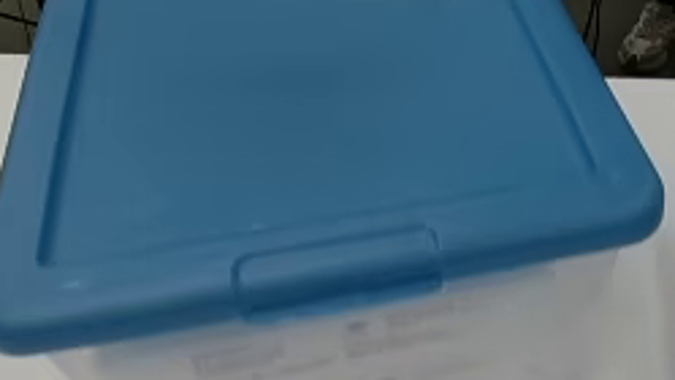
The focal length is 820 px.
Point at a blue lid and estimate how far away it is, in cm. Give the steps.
Position in the image: (315, 90)
Edges: (14, 128), (583, 46)
Size in the image = √((583 − 14)² + (128 − 46)²) = 575 px
Physical size ≈ 29.5 cm
Depth = focal length × physical size / size in the image = 820 × 29.5 / 575 = 42.1 cm
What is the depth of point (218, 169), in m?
0.396
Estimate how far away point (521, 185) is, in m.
0.378
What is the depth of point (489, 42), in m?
0.460
